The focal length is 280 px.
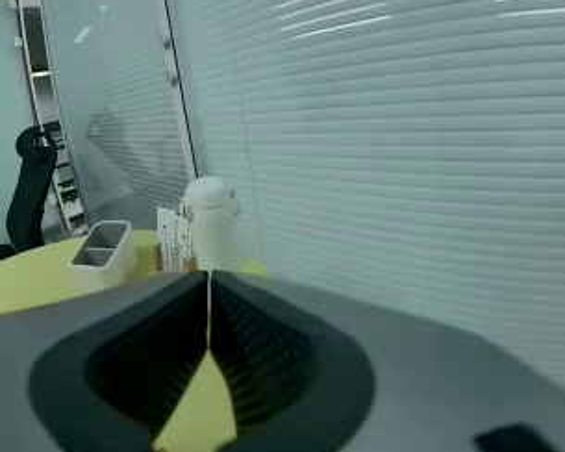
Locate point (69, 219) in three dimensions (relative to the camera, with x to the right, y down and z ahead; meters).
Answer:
(-1.587, 0.048, 1.772)

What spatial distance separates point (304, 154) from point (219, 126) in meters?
0.199

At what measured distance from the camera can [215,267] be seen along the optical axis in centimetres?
38.0

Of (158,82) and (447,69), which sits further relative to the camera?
(158,82)

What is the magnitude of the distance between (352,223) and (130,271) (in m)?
0.425

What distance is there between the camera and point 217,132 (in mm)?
564

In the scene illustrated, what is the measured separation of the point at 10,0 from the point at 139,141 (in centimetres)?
177.2

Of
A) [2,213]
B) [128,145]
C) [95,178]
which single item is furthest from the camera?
[2,213]

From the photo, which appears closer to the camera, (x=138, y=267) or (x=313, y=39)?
(x=313, y=39)

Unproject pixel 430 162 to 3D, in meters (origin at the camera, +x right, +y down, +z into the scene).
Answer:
(0.218, -0.081, 0.397)

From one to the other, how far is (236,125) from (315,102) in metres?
0.178

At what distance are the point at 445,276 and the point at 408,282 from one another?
64 mm

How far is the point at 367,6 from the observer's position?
0.318 metres

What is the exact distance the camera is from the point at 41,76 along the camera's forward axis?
48.77 inches

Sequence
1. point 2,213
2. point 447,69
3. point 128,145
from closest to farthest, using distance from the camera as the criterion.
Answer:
point 447,69, point 128,145, point 2,213

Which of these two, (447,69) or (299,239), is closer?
(447,69)

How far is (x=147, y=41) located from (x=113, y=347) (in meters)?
0.727

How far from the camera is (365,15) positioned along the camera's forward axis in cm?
32.7

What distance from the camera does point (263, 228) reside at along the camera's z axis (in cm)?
62.8

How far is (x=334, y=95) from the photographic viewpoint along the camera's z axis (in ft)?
1.358

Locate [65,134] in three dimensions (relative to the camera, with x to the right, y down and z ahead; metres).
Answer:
(-1.023, -0.381, 1.019)

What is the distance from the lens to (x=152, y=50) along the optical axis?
20.96 inches

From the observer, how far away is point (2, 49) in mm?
963
